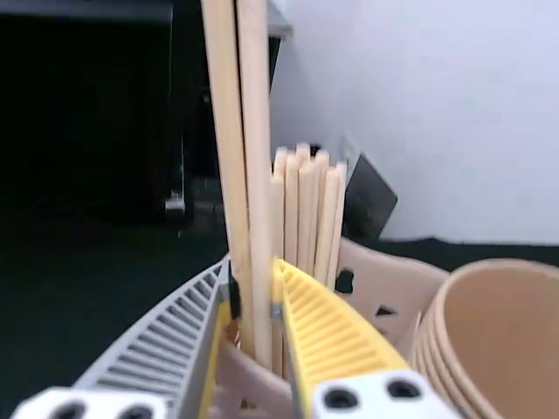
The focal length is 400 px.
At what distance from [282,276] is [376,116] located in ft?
3.700

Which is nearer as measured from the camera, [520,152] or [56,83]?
[56,83]

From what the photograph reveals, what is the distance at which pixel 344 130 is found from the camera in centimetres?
134.0

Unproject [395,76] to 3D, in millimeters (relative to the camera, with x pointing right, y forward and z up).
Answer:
(337, 1071, 343)

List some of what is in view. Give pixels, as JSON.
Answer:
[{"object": "cups", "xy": [489, 331]}]

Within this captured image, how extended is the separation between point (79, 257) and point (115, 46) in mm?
201

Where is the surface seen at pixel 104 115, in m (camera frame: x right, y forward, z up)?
(-0.178, 0.429, 0.095)

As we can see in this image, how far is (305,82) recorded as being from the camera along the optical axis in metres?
1.532

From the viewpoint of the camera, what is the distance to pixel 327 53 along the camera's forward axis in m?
1.373

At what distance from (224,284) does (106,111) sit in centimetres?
37.5

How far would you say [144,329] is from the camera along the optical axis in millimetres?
91

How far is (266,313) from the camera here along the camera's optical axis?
0.408ft

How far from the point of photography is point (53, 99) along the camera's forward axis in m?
0.403

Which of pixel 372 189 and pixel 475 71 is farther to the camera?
pixel 372 189

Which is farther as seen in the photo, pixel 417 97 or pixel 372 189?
pixel 372 189

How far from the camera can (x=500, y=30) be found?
766 mm

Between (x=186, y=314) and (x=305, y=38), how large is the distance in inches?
60.58

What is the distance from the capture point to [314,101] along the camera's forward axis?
4.923 ft
